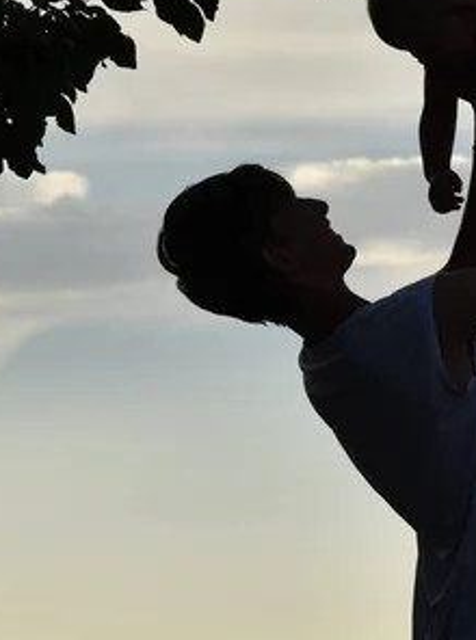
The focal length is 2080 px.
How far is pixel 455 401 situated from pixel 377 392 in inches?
6.9

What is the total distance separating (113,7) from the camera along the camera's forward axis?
8898 millimetres

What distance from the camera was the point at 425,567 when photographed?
482 cm

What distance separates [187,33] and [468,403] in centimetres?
417

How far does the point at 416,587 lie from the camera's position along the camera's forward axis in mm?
4872

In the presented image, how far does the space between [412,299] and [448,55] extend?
569 millimetres

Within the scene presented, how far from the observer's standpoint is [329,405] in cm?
483

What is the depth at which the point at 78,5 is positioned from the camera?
30.2 feet

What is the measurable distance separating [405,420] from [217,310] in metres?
0.61

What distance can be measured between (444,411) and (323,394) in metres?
0.33

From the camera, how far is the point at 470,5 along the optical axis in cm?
474

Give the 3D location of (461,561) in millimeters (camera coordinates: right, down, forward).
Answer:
(495, 533, 4604)

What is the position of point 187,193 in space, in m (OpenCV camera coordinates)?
(-0.12, -0.30, 4.98)

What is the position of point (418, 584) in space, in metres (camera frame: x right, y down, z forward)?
(0.42, 0.62, 4.86)

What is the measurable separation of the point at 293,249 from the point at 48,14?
465 cm

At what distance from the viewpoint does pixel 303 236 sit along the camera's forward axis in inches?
191

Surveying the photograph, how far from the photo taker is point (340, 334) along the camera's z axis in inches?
186

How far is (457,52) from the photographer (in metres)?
4.76
